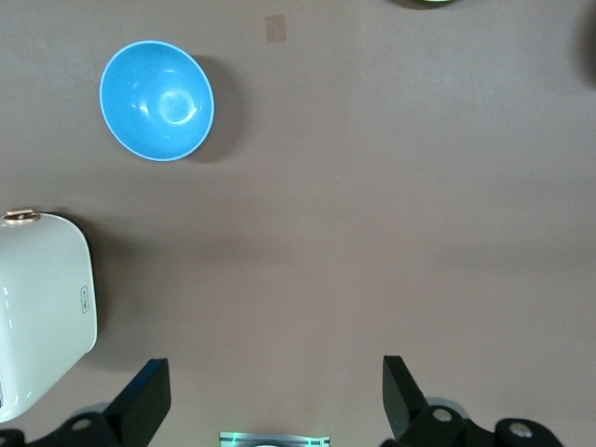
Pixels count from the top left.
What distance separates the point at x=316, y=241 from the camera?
Its depth is about 519 mm.
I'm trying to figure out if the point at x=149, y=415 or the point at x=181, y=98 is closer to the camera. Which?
The point at x=149, y=415 is closest.
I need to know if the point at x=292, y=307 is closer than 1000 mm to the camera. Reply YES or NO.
YES.
